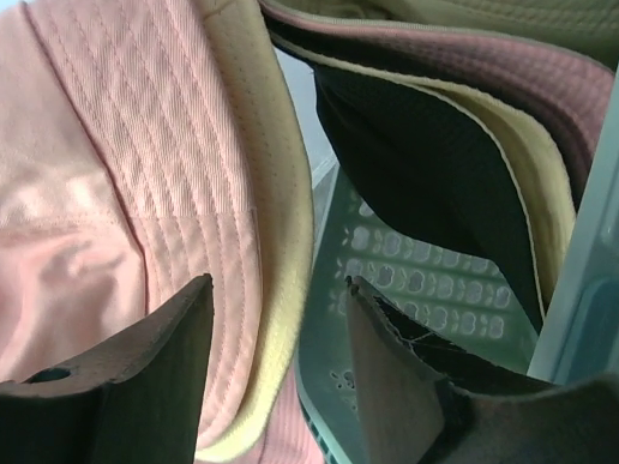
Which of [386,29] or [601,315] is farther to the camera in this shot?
[386,29]

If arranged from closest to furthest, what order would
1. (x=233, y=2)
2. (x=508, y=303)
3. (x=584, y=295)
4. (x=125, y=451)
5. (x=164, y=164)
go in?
(x=125, y=451)
(x=584, y=295)
(x=233, y=2)
(x=164, y=164)
(x=508, y=303)

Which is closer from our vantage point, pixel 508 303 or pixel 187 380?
pixel 187 380

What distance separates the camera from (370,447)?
0.363 feet

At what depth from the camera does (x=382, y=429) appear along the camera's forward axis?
0.097 meters

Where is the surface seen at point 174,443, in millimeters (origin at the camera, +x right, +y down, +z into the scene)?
(-28, 43, 93)

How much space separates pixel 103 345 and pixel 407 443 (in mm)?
59

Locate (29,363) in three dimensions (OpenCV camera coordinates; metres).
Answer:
(-0.130, 0.061, 0.209)

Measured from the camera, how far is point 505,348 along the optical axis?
331 mm

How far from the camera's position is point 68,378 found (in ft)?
0.226

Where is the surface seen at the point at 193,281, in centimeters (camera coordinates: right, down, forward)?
(-3.4, 1.4, 13.6)

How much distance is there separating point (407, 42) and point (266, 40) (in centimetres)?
4.5

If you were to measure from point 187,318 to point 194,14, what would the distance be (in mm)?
99

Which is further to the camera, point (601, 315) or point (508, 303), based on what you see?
point (508, 303)

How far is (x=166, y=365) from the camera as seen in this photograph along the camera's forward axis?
86mm

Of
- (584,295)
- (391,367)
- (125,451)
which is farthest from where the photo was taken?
(584,295)

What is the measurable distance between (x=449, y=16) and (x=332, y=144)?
4.30 inches

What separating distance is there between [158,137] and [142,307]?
0.270 feet

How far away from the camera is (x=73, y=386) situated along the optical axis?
6.3cm

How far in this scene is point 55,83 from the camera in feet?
0.542

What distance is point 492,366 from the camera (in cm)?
8.2

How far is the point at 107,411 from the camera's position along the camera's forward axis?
5.7 centimetres

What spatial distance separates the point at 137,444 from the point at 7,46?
0.161 metres
